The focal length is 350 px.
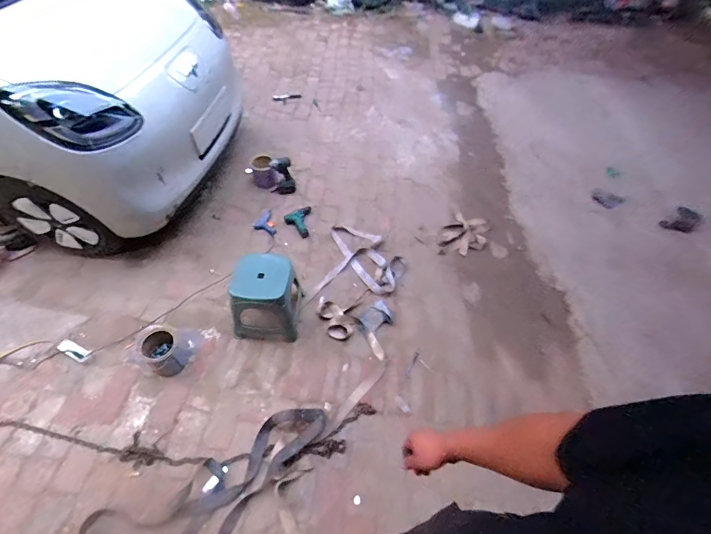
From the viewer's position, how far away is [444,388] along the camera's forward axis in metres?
1.565

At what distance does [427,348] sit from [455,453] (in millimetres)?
1067

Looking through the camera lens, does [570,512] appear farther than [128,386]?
No

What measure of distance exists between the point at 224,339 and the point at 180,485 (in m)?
0.578

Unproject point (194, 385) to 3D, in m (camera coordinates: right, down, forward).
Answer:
(-0.704, 0.517, 1.541)

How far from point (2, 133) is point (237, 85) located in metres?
1.257

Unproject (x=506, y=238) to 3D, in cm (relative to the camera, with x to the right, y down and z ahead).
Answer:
(90.0, -17.3, 209.9)

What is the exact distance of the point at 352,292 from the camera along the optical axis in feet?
5.934

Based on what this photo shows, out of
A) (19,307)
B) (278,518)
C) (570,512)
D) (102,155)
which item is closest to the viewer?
(570,512)

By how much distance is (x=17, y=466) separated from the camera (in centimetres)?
130.1

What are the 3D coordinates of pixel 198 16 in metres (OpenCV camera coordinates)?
(-0.793, -1.262, 1.777)

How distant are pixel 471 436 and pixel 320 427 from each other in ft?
3.206

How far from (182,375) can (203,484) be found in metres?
0.452

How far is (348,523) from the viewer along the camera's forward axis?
4.134 ft

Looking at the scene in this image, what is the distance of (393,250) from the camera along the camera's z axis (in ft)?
6.536

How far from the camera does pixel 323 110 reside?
2.688m

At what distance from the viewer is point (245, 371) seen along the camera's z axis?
1620 millimetres

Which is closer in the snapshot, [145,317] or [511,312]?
[145,317]

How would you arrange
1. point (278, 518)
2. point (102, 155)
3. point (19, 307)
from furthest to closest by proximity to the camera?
1. point (19, 307)
2. point (102, 155)
3. point (278, 518)

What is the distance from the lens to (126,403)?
1.439m

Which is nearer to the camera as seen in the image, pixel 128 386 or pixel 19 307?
pixel 128 386

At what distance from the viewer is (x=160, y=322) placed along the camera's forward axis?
5.493ft

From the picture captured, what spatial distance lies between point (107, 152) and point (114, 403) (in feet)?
3.308
